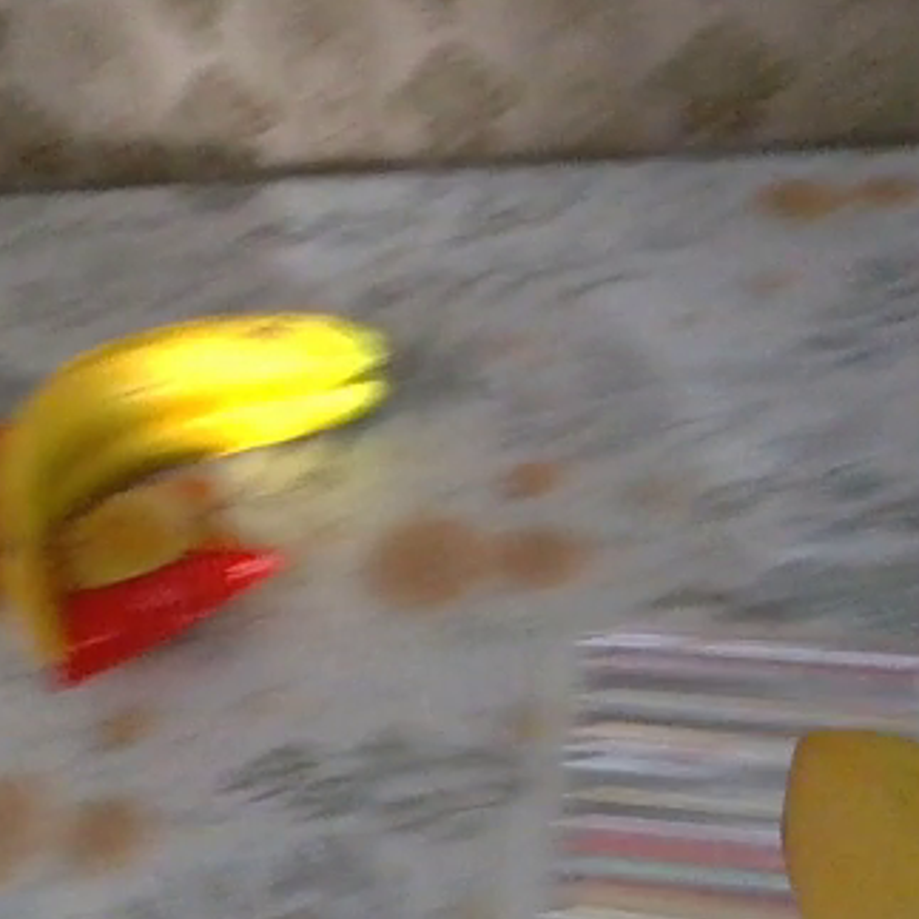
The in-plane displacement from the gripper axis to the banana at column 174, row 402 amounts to 6.3 centimetres to the left and 12.4 centimetres down.
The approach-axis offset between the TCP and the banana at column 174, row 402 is 32.2 centimetres.
